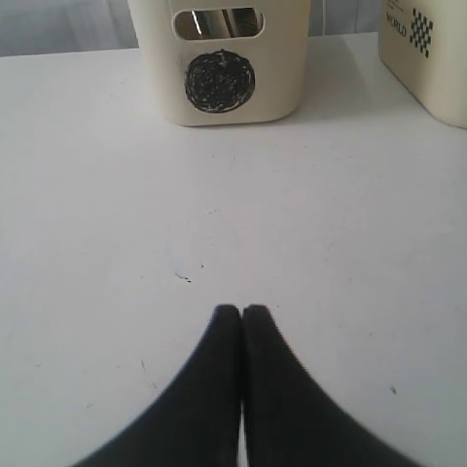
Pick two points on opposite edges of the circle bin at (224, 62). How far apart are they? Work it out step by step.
Real size ~ 15.5 cm
Edge pixels: (144, 63), (305, 63)
Size in the image = 305 - 144 = 161 px
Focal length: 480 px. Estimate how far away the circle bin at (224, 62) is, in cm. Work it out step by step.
Depth = focal length * real size / size in the image = 480 * 15.5 / 161 = 46.2 cm
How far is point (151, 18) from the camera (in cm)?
41.6
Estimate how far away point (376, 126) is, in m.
0.475
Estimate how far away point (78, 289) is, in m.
0.330
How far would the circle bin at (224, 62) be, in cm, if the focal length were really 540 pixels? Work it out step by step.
Depth = focal length * real size / size in the image = 540 * 15.5 / 161 = 52.0 cm
